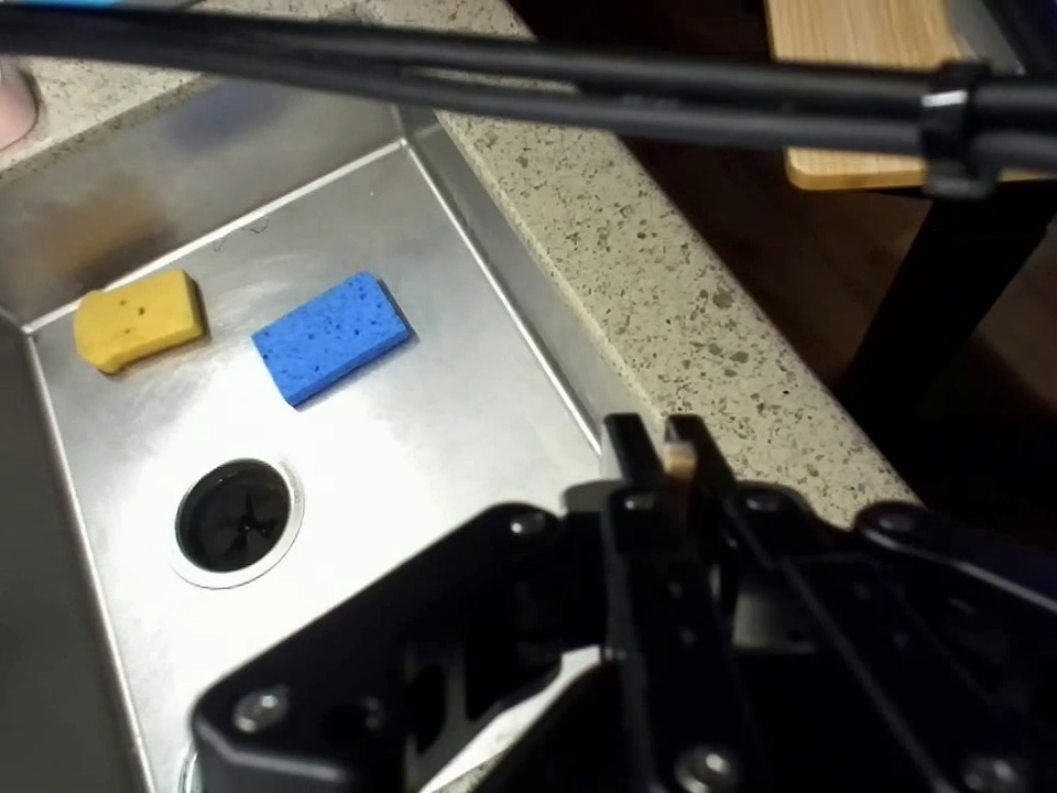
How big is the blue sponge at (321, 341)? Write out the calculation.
True span ≈ 11.0 cm
Opposite edges: (271, 372), (390, 301)
Apparent span = sqrt((390 - 271)^2 + (372 - 301)^2) = 139 px
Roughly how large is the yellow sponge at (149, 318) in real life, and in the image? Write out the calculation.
True span ≈ 10.7 cm
Opposite edges: (74, 340), (198, 305)
Apparent span = sqrt((198 - 74)^2 + (340 - 305)^2) = 129 px
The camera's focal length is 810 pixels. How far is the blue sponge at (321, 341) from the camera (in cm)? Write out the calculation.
Distance from the camera = focal length * true span / apparent span = 810 * 11.0 / 139 = 64.1 cm
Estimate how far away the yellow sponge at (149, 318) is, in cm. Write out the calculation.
Distance from the camera = focal length * true span / apparent span = 810 * 10.7 / 129 = 67.2 cm
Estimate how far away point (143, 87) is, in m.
0.602
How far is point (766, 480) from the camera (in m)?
0.411
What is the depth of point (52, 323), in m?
0.706
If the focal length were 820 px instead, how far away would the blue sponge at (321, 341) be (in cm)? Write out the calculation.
Distance from the camera = focal length * true span / apparent span = 820 * 11.0 / 139 = 64.9 cm
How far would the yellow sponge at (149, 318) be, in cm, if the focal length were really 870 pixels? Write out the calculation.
Distance from the camera = focal length * true span / apparent span = 870 * 10.7 / 129 = 72.2 cm
